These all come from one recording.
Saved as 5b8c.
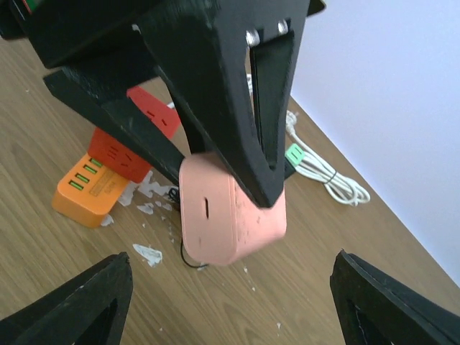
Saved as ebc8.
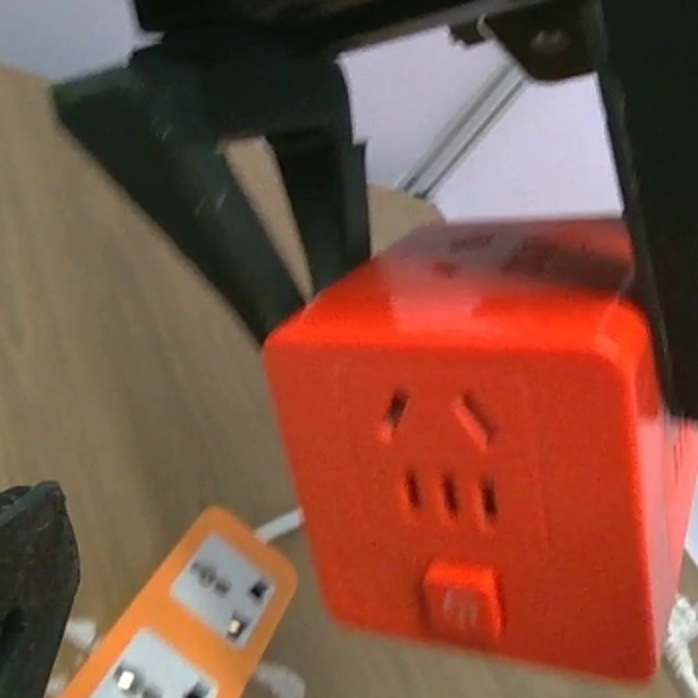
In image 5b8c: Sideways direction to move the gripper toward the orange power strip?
left
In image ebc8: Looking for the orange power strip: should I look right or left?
left
